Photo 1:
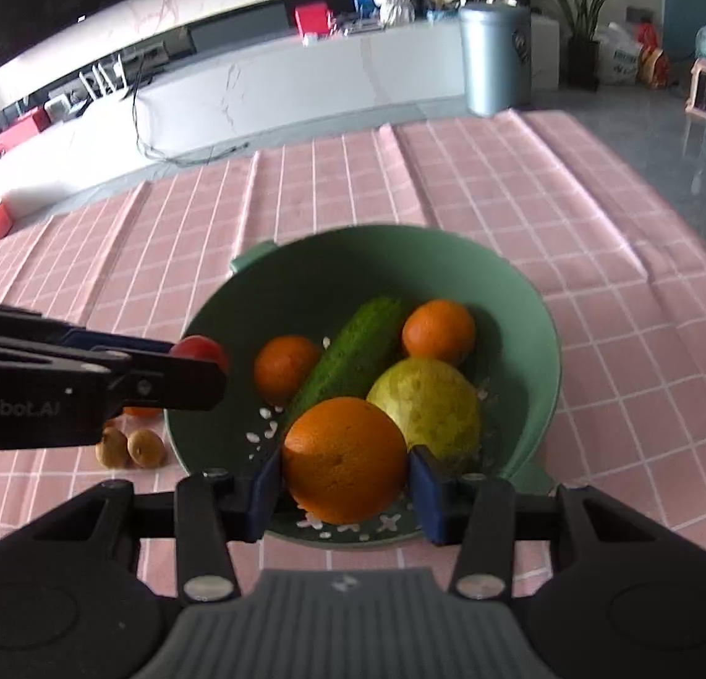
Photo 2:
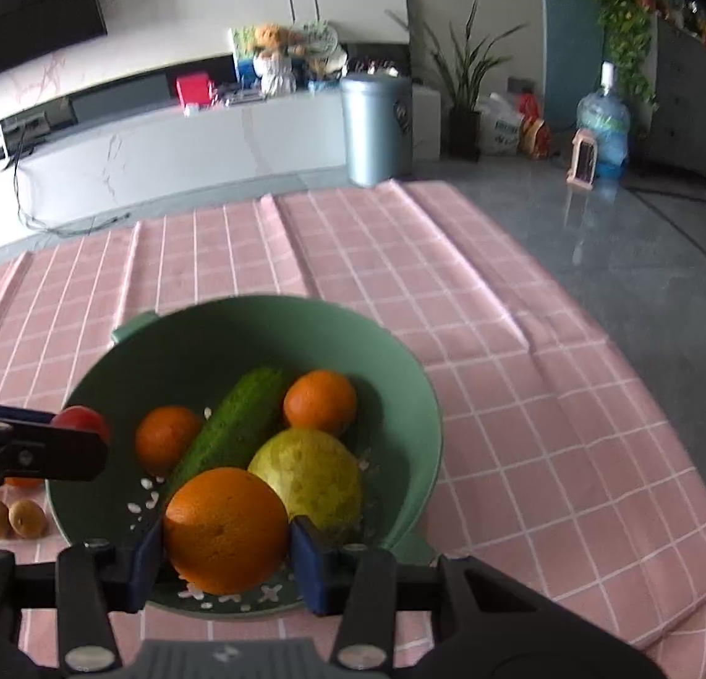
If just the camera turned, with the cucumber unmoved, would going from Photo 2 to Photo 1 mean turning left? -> Yes
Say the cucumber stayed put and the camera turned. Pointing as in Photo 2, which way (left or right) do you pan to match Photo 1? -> Left
